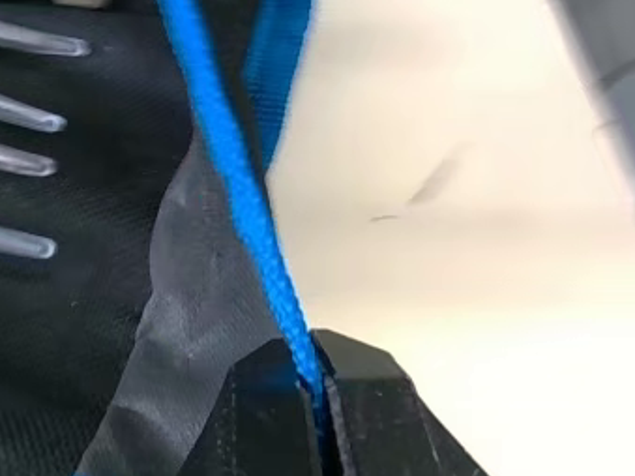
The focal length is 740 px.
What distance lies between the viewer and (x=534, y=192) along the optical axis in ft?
0.55

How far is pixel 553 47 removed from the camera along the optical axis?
0.19 meters

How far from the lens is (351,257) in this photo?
0.15 meters

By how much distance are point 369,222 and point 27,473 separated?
8.3 cm

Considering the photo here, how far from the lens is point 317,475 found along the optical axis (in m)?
0.06

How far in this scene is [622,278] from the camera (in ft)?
0.51

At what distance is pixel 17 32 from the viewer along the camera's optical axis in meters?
0.16

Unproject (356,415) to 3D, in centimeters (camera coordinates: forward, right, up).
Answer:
(7.1, 0.4, -1.7)

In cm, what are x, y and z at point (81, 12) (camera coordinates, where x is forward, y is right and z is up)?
(16.4, -5.3, 5.1)

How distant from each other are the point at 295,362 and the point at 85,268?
0.06m

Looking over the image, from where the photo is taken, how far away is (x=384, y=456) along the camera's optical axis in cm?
6.6

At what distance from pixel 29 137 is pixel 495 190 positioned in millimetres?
98

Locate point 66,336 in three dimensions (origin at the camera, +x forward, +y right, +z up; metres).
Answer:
(0.121, -0.042, -0.017)

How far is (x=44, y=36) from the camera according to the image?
15.7cm

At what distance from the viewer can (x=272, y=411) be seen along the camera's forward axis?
0.07 meters
